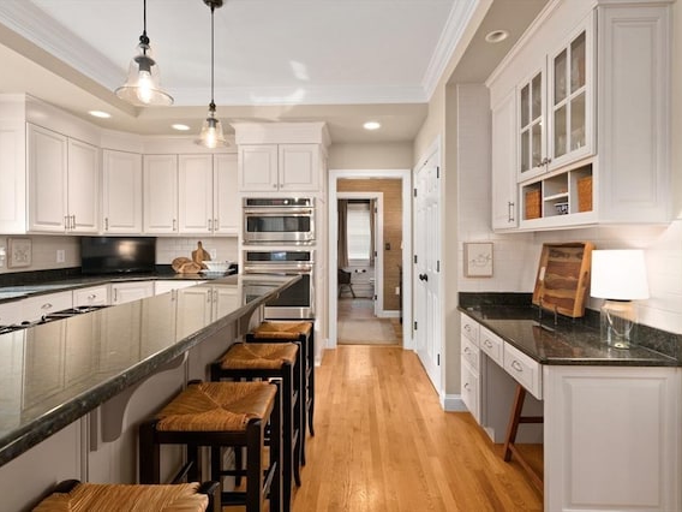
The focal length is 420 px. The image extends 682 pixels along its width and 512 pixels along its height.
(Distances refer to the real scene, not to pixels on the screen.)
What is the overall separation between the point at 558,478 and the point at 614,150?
141cm

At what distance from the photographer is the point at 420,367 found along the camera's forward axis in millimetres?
4344

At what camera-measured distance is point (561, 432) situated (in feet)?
5.70

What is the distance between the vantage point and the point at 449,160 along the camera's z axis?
312cm

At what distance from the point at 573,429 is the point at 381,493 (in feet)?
3.31

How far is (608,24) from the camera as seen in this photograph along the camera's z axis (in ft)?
5.83

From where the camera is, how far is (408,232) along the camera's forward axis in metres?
4.90

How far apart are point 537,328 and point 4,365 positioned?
7.57 ft

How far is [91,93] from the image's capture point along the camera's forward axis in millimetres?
3396

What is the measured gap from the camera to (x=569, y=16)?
1.97 meters

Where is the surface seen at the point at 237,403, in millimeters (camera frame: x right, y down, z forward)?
(-352, 498, 1409)

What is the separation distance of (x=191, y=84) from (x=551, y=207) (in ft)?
10.4

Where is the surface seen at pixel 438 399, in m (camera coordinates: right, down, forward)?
(0.80, 1.18, 3.41)

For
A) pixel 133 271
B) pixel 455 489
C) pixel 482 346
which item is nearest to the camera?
pixel 455 489

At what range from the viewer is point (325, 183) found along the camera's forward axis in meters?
4.79

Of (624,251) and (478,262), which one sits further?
(478,262)

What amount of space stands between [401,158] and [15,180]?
3.77 m

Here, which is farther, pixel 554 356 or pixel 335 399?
pixel 335 399

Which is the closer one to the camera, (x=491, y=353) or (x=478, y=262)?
(x=491, y=353)

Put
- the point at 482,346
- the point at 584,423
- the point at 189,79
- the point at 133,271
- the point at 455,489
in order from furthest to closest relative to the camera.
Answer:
the point at 133,271, the point at 189,79, the point at 482,346, the point at 455,489, the point at 584,423

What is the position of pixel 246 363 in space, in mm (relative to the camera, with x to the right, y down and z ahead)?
(-418, 477, 1848)

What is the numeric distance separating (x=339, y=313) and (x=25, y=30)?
232 inches

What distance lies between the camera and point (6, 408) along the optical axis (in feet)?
1.84
